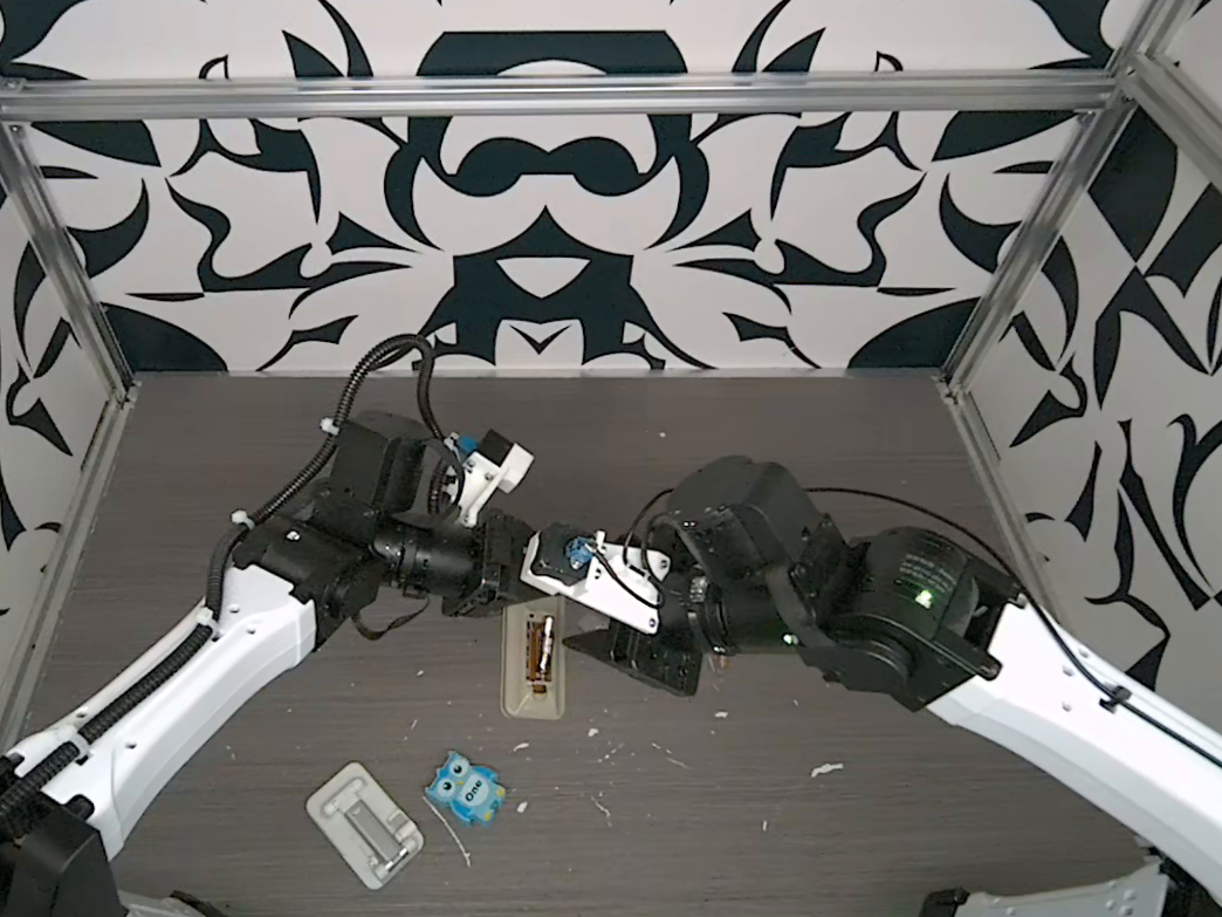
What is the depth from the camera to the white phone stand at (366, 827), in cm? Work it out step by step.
Opposite edges: (323, 784), (409, 870)
Actual size ≈ 11.5 cm
Apparent size = √((409 - 323)² + (870 - 784)²) = 122 px
Focal length ≈ 890 px
Distance from the camera = focal length × actual size / apparent size = 890 × 11.5 / 122 = 83.9 cm
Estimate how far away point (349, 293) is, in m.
1.176
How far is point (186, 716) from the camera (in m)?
0.476
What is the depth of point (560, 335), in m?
1.230
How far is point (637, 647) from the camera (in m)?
0.553
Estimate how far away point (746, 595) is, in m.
0.516
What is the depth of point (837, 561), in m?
0.490
